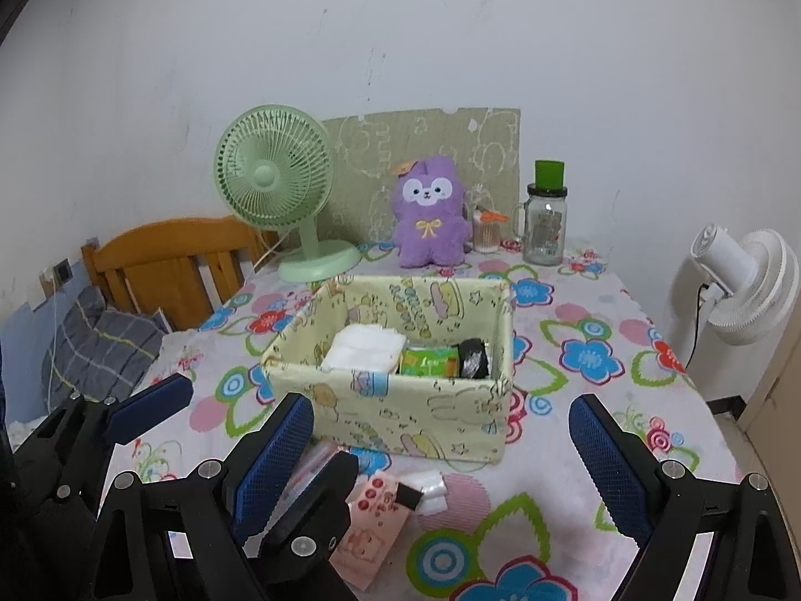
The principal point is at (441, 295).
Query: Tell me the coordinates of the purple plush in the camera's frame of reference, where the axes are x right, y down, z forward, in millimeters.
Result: [-19, -158, 582]
